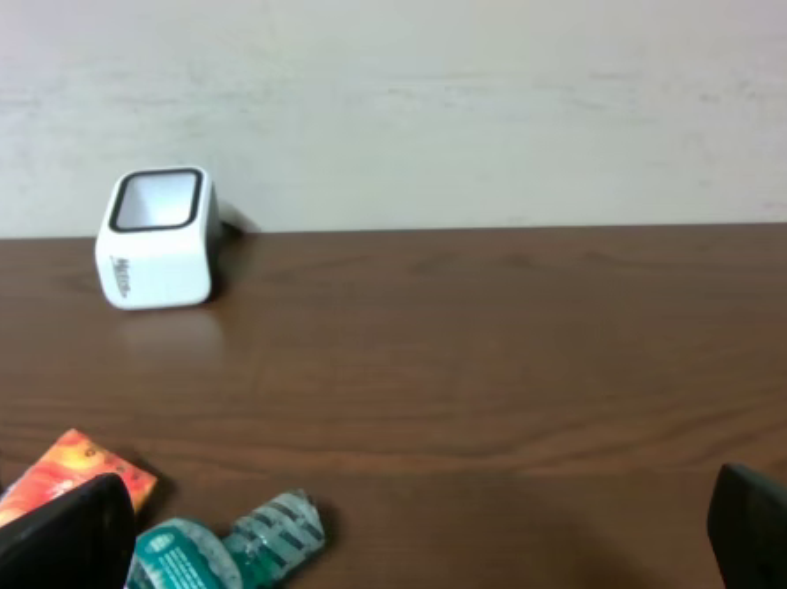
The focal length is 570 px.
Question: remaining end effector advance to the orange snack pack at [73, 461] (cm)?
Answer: That'd be 14.7 centimetres.

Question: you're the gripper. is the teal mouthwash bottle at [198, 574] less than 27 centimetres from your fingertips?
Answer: yes

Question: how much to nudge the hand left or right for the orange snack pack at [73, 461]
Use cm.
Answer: Should be 16.4 centimetres left.

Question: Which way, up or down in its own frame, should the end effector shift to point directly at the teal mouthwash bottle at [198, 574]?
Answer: Go down.

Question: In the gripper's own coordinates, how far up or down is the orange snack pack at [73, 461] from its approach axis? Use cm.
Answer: It's 10.7 centimetres down.

